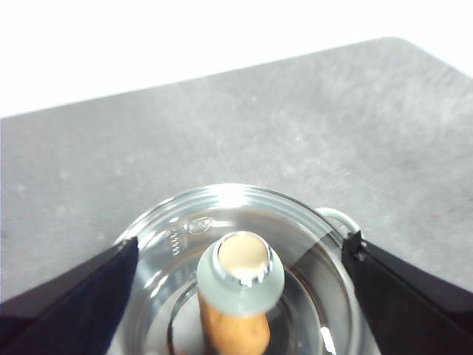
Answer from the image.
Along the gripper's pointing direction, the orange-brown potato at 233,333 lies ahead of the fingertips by 11.2 cm.
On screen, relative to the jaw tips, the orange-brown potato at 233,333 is lower.
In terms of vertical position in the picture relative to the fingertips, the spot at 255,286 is further down.
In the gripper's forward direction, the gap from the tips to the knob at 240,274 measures 8.2 cm.
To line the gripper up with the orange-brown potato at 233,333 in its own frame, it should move 0.8 cm left and 15.8 cm down.
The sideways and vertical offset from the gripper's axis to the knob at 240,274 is 0.1 cm left and 7.4 cm down.
